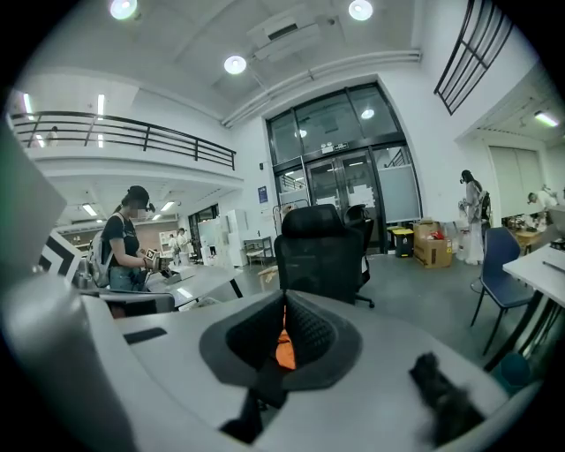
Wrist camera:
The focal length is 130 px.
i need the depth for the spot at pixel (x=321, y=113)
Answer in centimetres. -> 298.8 cm.
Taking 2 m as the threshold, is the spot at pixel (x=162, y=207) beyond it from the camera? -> Yes.
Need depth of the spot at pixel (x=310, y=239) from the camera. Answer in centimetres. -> 74.4 cm.
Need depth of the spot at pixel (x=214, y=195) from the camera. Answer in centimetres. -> 467.3 cm.
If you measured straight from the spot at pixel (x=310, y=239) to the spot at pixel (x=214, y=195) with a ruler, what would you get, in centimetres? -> 502.1 cm.
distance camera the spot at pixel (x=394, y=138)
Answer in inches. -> 87.0 in.
